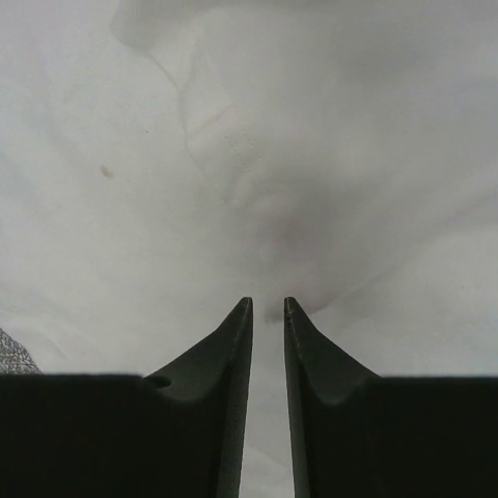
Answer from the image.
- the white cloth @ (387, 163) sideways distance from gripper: Right by 4.1 cm.
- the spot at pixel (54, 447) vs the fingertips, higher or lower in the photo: Lower.
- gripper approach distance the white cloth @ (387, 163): 3.3 cm.
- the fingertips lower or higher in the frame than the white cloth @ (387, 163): Lower.
